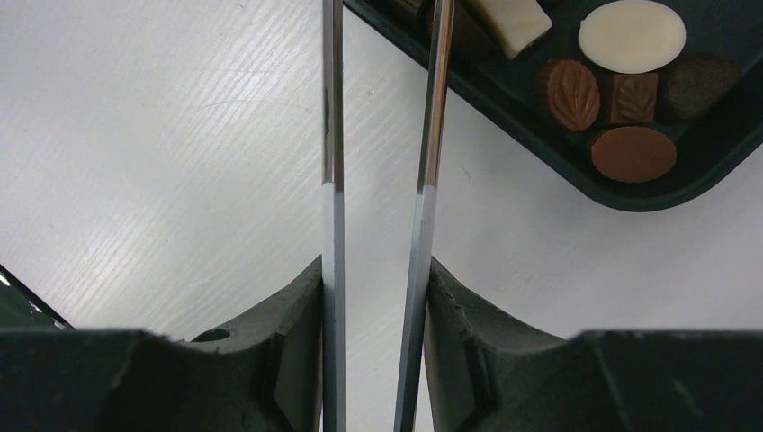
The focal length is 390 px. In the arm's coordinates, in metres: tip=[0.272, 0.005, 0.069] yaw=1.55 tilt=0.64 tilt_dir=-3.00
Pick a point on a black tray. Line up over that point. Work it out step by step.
Black tray: at (716, 139)
Going straight down, the gripper lands at: (390, 218)
Error right in the image ~ 0.142 m
Error up in the image ~ 0.045 m
Image right, in the arm's axes = (cos(yaw), sin(yaw)) = (cos(1.55), sin(1.55)) = (0.021, 1.000)
Image up, in the arm's axes = (-sin(yaw), cos(yaw)) = (-1.000, 0.021)
Move = error right * image right + error up * image up = 0.142 * (0.021, 1.000) + 0.045 * (-1.000, 0.021) = (-0.042, 0.143) m
Goal = tip + move = (0.272, 0.005) + (-0.042, 0.143) = (0.230, 0.148) m
Distance to move = sqrt((-0.042)**2 + 0.143**2) = 0.149 m
Lined up before the move (within 0.02 m)? 0.149 >= 0.02, so no
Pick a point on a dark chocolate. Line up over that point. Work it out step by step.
Dark chocolate: at (697, 78)
Going straight down, the gripper lands at: (390, 218)
Error right in the image ~ 0.129 m
Error up in the image ~ 0.070 m
Image right, in the arm's axes = (cos(yaw), sin(yaw)) = (cos(1.55), sin(1.55)) = (0.021, 1.000)
Image up, in the arm's axes = (-sin(yaw), cos(yaw)) = (-1.000, 0.021)
Move = error right * image right + error up * image up = 0.129 * (0.021, 1.000) + 0.070 * (-1.000, 0.021) = (-0.067, 0.130) m
Goal = tip + move = (0.272, 0.005) + (-0.067, 0.130) = (0.205, 0.135) m
Distance to move = sqrt((-0.067)**2 + 0.130**2) = 0.146 m
Lined up before the move (within 0.02 m)? 0.146 >= 0.02, so no
